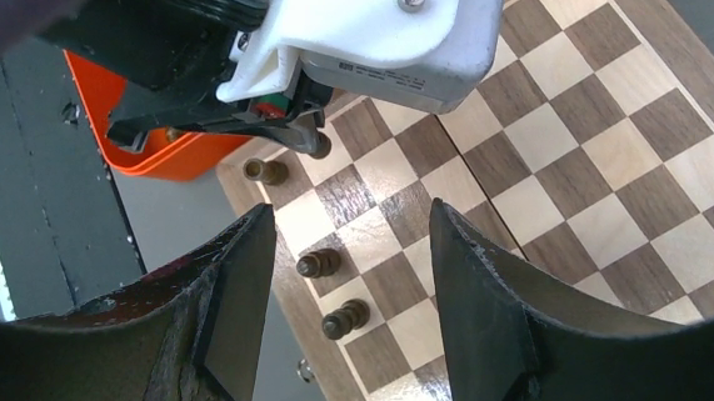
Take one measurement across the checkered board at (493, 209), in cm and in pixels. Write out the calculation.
Physical size ≈ 24.4 cm
Endpoints: (309, 290), (707, 117)
Apparent size = √((707 - 309)² + (290 - 117)²) = 434 px
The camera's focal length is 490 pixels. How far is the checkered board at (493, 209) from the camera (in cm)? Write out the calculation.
Distance = focal length × physical size / apparent size = 490 × 24.4 / 434 = 27.5 cm
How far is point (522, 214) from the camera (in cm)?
27.5
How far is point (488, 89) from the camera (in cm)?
29.0
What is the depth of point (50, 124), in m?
0.400
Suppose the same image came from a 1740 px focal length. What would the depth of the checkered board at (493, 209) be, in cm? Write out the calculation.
Distance = focal length × physical size / apparent size = 1740 × 24.4 / 434 = 97.8 cm
